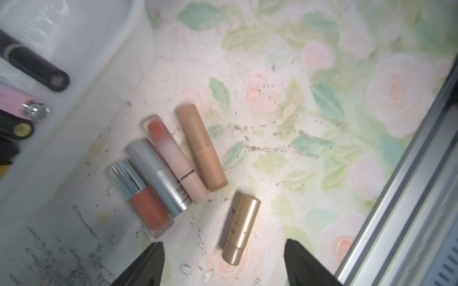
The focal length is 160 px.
range to the beige tube near 215,180 from gripper tips:
0.064 m
